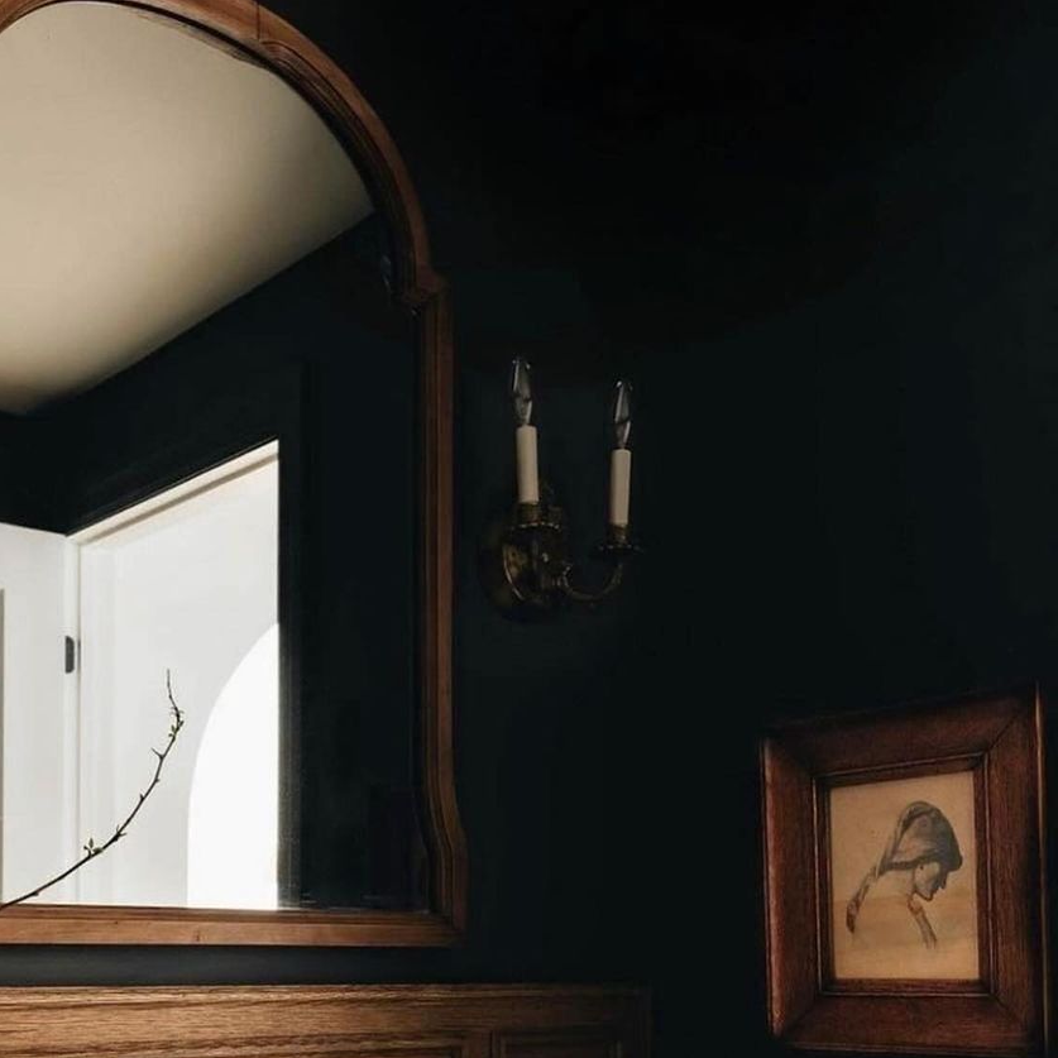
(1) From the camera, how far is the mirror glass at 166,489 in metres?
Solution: 2.22 meters
